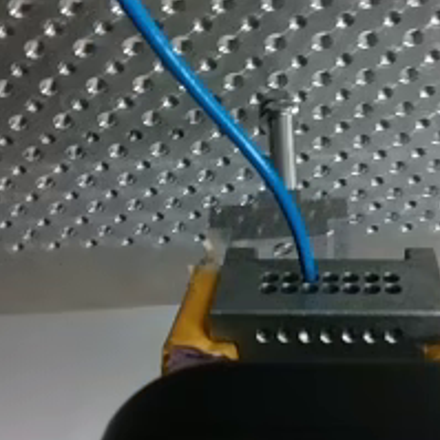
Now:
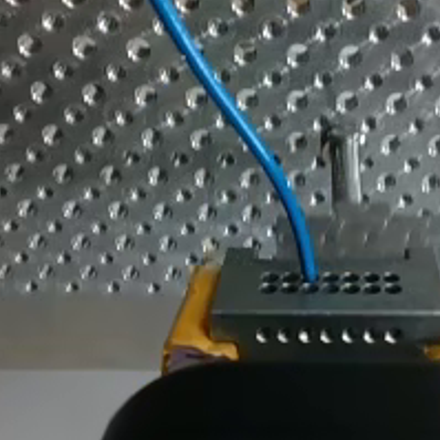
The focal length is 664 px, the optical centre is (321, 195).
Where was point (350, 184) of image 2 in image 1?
[288, 148]
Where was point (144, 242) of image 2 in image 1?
[114, 204]
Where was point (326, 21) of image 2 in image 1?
[249, 13]
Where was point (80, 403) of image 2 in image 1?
[76, 338]
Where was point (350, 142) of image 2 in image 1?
[284, 114]
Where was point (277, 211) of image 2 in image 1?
[231, 173]
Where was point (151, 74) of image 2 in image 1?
[99, 67]
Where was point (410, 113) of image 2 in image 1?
[335, 85]
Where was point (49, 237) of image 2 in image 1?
[28, 206]
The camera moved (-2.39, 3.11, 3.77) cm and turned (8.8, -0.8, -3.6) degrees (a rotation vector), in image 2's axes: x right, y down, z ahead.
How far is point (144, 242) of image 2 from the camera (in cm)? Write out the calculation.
Match in image 1: (114, 204)
Lens distortion: small
Without the rotation = (114, 204) rotated by (-8.8, 0.8, 3.6) degrees = (118, 294)
Shift in y = 294 - 242 = 52 px
Pixels from centre = 294 - 195 = 99 px
Depth = (focal length * move down - pixels from centre * move ahead) / shift = (664 * 3.11 - 99 * 3.77) / 52 = (2065.04 - 373.23) / 52 = 1691.81 / 52 = 32.5 cm
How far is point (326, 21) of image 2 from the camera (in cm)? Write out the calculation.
Match in image 1: (249, 13)
Lens distortion: small
Without the rotation = (249, 13) rotated by (-8.8, 0.8, 3.6) degrees = (268, 115)
Shift in y = 115 - 21 = 94 px
Pixels from centre = 115 - 195 = -80 px
Depth = (focal length * move down - pixels from centre * move ahead) / shift = (664 * 3.11 - (-80) * 3.77) / 94 = (2065.04 - (-301.6)) / 94 = 2366.64 / 94 = 25.2 cm
